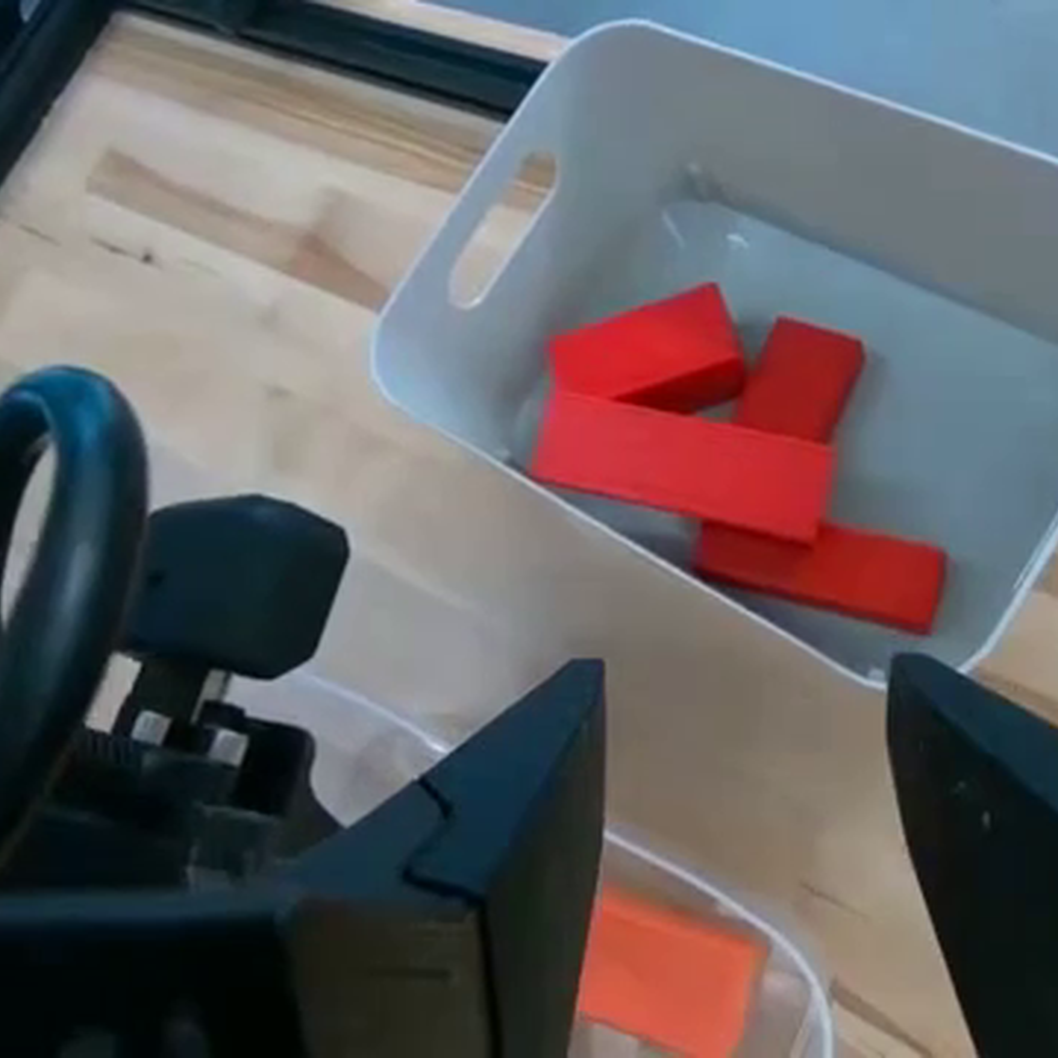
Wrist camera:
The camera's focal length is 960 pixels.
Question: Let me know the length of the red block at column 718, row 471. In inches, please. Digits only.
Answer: 3.6

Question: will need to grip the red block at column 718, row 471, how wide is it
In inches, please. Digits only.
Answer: 1.1

